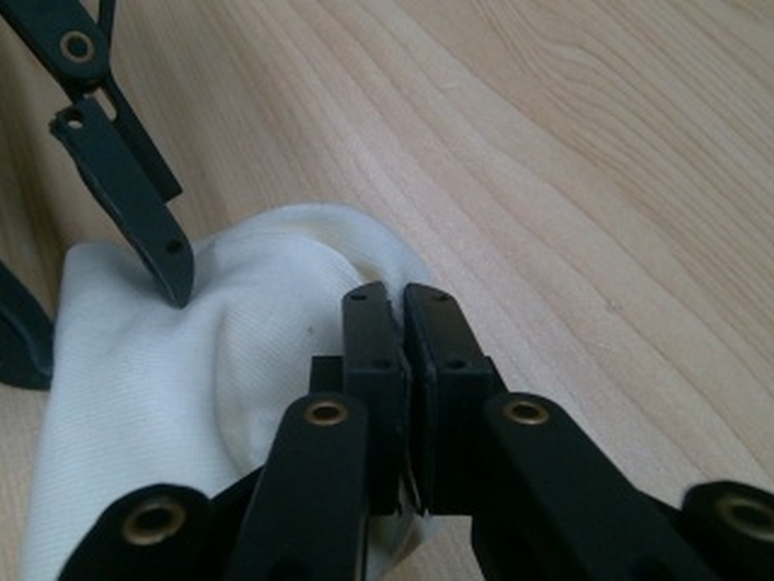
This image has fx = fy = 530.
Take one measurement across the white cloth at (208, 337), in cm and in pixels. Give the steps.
Real size ≈ 6.5 cm
Edges: (43, 423), (397, 239)
Size in pixels = √((397 - 43)² + (423 - 239)²) = 399 px
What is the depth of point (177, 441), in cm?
7.4
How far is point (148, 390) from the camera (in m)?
0.076
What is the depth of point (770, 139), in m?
0.163
